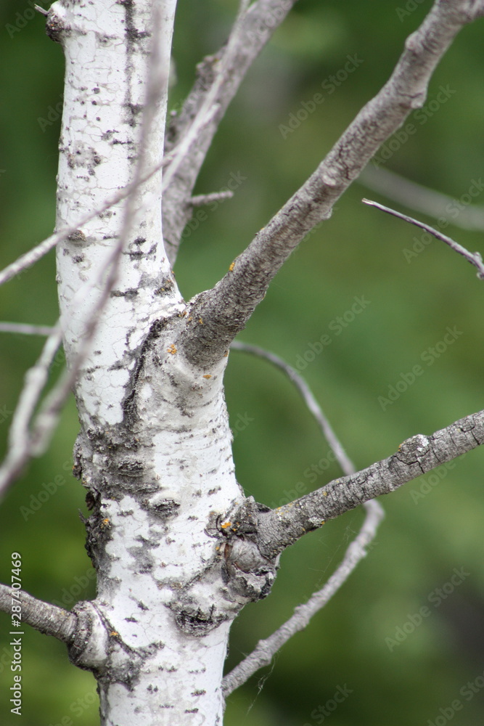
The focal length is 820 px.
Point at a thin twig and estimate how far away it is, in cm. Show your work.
Pixel: (347, 562)
Opposite edges: (268, 663), (303, 379)
Span in pixels = sqrt((303 - 268)^2 + (663 - 379)^2) = 286 px
Actual span ≈ 15.0 cm
Depth = focal length * actual span / span in pixels = 820 * 15.0 / 286 = 43.0 cm
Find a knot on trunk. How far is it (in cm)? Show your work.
Pixel: (246, 554)
Opposite edges: (240, 505), (251, 600)
Span in pixels = sqrt((251 - 240)^2 + (600 - 505)^2) = 96 px
Actual span ≈ 4.2 cm
Depth = focal length * actual span / span in pixels = 820 * 4.2 / 96 = 35.9 cm
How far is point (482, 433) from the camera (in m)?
0.32
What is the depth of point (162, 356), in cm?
35.3
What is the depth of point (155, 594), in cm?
35.9
